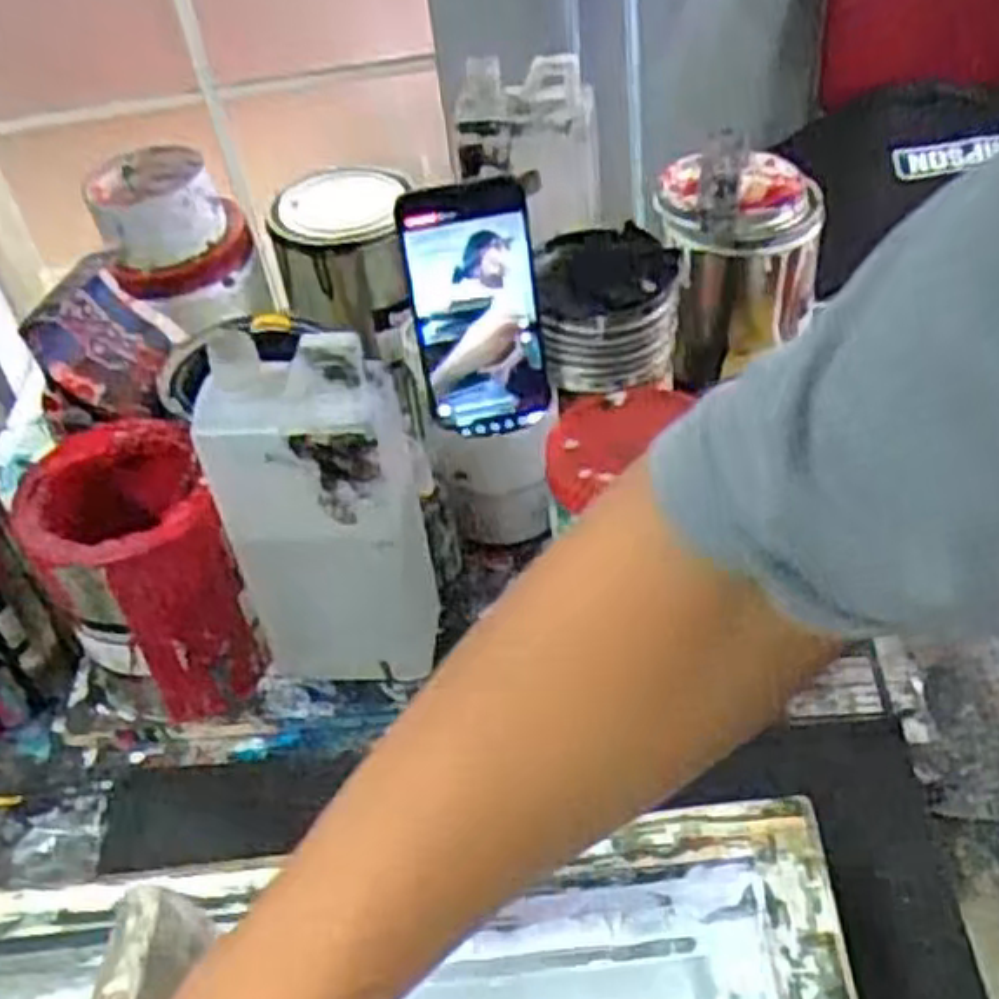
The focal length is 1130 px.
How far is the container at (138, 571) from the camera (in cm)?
65.7
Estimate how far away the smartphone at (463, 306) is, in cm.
68.0
